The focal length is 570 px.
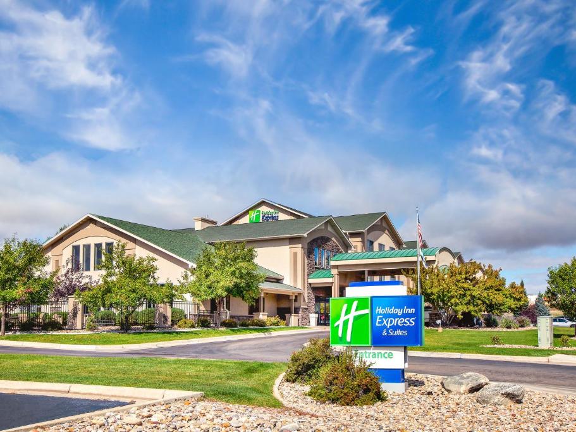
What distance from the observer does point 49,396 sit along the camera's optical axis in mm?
11577

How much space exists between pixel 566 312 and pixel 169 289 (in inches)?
912

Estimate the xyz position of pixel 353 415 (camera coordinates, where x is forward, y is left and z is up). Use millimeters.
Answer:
(10831, -1252, -3792)

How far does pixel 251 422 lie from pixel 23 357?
12328 millimetres

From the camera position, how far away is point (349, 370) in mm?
12332

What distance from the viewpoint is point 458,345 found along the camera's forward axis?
2711cm

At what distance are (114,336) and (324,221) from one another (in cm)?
2597

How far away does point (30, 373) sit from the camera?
14.2 m

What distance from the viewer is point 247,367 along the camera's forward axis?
16771 millimetres

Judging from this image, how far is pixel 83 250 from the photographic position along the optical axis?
1808 inches

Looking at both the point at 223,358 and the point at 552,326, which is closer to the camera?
the point at 223,358

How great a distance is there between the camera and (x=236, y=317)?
43.0 m

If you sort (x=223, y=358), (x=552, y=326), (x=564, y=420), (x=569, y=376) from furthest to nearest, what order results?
(x=552, y=326) → (x=223, y=358) → (x=569, y=376) → (x=564, y=420)

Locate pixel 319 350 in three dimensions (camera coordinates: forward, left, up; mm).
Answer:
(14265, -793, -3363)

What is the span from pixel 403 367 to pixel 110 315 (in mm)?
29755

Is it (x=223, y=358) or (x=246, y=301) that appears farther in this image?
(x=246, y=301)

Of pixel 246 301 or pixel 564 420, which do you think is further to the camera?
pixel 246 301

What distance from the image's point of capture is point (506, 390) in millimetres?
12101

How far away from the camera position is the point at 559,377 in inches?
657

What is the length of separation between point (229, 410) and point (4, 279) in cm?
2642

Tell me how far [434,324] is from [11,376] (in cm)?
3678

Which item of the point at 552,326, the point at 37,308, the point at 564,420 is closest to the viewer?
the point at 564,420

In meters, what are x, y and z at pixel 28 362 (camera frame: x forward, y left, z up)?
(16.80, 7.69, -4.35)
